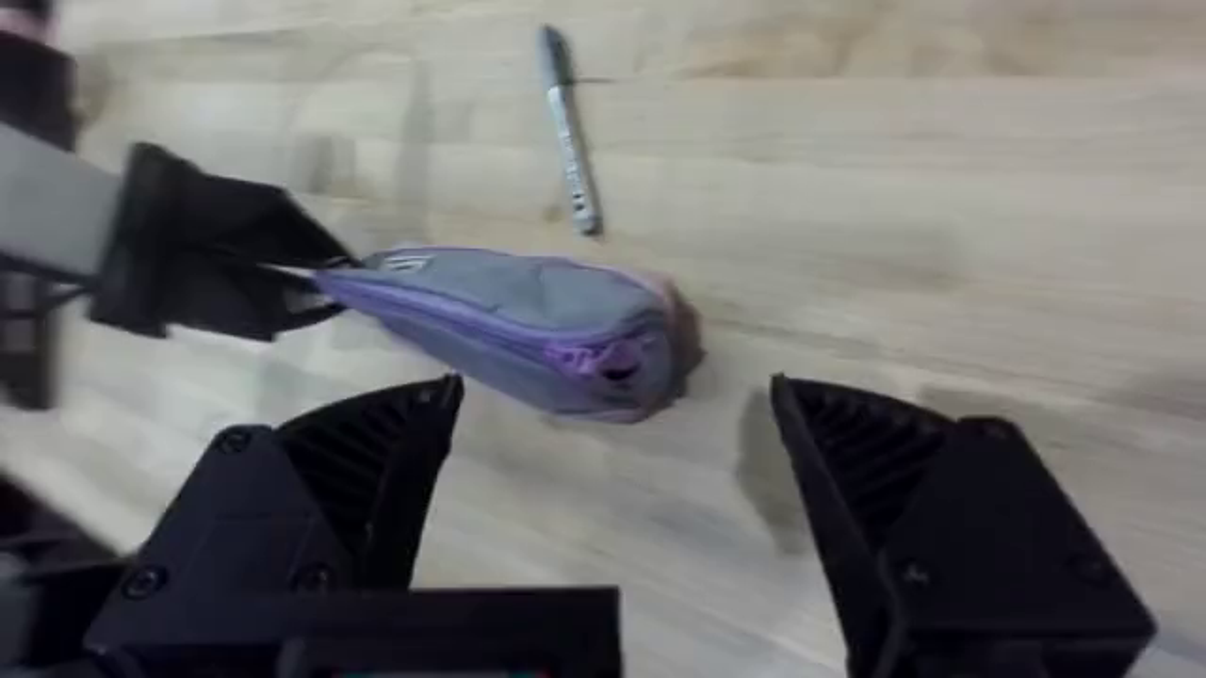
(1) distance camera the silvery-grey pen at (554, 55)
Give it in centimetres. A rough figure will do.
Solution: about 43 cm
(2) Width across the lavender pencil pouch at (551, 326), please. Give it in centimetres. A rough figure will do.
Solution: about 7 cm
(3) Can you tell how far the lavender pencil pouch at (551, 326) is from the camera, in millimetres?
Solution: about 318 mm
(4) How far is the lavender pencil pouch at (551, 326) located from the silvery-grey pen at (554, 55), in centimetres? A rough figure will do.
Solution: about 20 cm
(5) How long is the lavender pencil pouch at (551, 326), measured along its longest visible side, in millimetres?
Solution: about 215 mm
